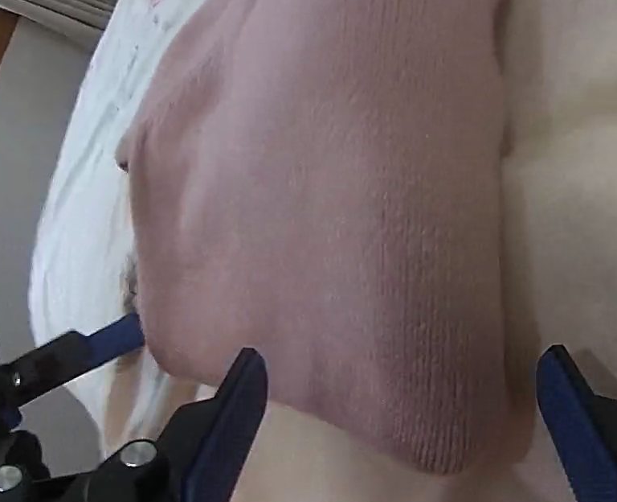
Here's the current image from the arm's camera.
<question>If you measured from the camera, would the point at (563, 80) or the point at (132, 108) be closer?
(A) the point at (563, 80)
(B) the point at (132, 108)</question>
<answer>A</answer>
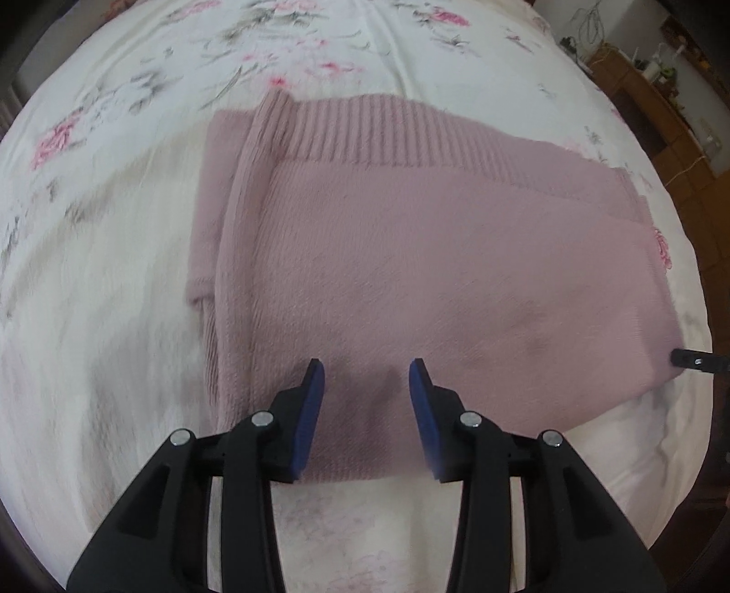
<question>If you measured from the camera, would the point at (236, 290) or the point at (542, 291) be closer?
(A) the point at (236, 290)
(B) the point at (542, 291)</question>
<answer>A</answer>
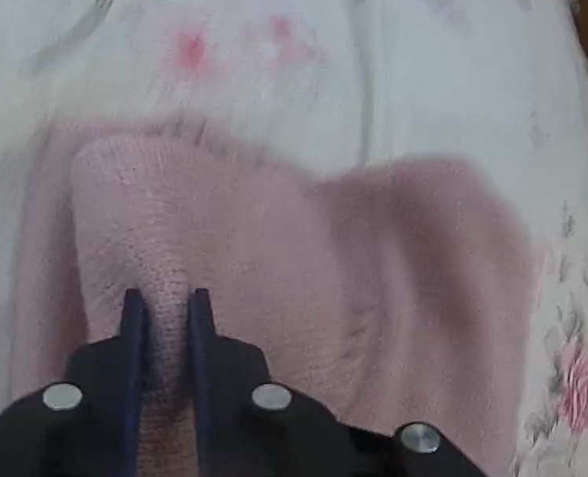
<question>If you measured from the camera, would the point at (375, 373) or the point at (212, 361) be closer?
(A) the point at (212, 361)
(B) the point at (375, 373)</question>
<answer>A</answer>
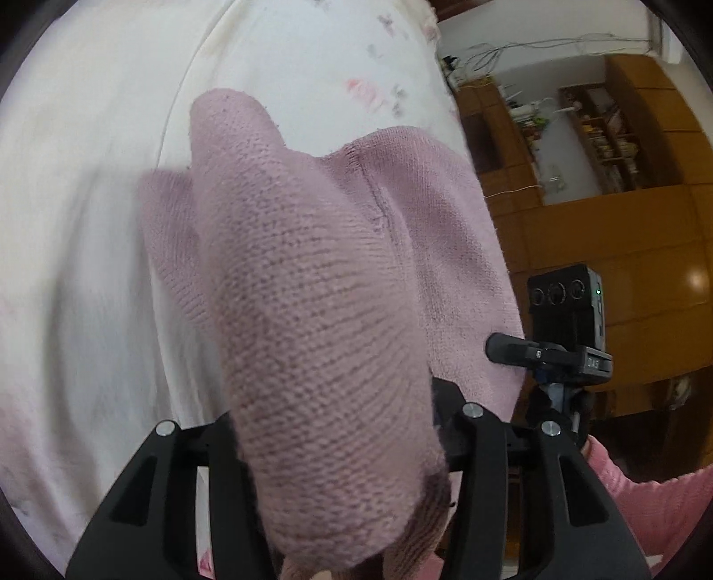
<question>If you measured from the camera, would the point at (567, 292) or the point at (415, 137) be closer?
(A) the point at (567, 292)
(B) the point at (415, 137)</question>
<answer>B</answer>
